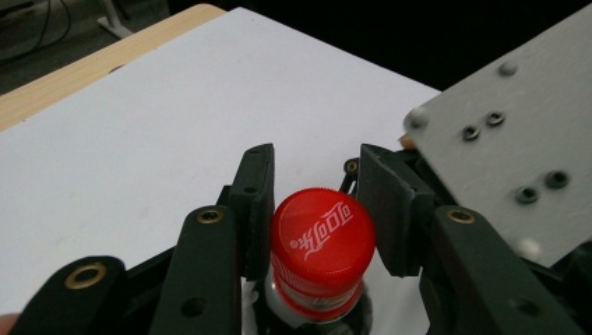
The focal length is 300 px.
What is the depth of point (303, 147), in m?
0.37
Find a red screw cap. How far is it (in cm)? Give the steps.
Location: (321, 242)
Opposite edges: (323, 189), (323, 296)
Size in the image = 296 - 189 = 107 px
Real size: about 3.1 cm
Distance = focal length * real size / size in the image = 300 * 3.1 / 107 = 8.7 cm
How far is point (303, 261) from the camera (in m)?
0.08
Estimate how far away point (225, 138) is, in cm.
36.4
